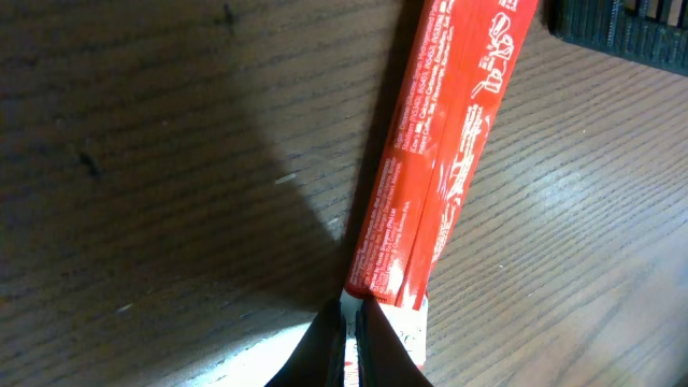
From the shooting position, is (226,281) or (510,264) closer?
(226,281)

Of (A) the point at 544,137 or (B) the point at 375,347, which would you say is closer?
(B) the point at 375,347

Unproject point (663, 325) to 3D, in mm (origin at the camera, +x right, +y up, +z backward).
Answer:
(216, -90, -235)

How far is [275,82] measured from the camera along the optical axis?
7.6cm

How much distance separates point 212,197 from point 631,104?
0.165 metres

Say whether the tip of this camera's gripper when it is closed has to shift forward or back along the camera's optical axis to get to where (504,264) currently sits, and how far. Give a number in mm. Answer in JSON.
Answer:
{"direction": "forward", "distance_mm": 38}

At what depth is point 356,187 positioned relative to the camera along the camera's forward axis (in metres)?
0.093

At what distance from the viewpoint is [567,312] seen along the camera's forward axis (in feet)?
0.550

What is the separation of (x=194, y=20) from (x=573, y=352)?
223mm

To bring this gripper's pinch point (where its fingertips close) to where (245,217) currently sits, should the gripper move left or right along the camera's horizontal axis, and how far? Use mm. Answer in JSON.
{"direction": "left", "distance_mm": 23}

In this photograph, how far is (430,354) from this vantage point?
0.128m

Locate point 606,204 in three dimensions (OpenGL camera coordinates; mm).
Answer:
(117, -5, -156)

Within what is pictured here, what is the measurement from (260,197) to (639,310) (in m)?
0.244

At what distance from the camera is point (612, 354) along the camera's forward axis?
20.9 centimetres

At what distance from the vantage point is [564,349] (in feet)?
0.582

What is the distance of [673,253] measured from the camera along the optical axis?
20.8cm

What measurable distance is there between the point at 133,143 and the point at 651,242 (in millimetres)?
245

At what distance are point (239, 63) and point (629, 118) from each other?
0.159m

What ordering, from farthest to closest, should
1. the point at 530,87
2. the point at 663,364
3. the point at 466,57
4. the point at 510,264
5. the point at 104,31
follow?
the point at 663,364, the point at 510,264, the point at 530,87, the point at 466,57, the point at 104,31

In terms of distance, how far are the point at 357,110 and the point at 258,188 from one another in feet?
0.101

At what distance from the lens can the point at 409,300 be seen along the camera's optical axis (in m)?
0.093

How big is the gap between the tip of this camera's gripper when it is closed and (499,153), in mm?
72

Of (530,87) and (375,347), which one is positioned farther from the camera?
(530,87)

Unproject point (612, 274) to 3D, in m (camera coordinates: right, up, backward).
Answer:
(0.137, -0.042, -0.178)

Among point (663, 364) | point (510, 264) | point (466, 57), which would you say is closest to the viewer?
point (466, 57)

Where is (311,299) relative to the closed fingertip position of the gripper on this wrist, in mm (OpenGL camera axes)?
(-9, 4, -1)

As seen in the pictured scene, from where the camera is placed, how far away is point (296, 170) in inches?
3.31
